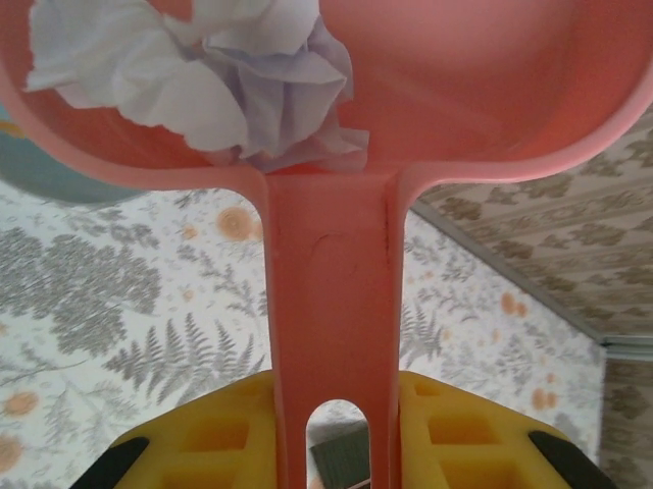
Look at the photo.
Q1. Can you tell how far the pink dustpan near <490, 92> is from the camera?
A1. It's 4.1 inches away.

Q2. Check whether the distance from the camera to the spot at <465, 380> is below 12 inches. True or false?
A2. False

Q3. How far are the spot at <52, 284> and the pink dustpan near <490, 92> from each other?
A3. That's roughly 15.5 inches.

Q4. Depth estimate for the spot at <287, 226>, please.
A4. Roughly 2.9 inches.

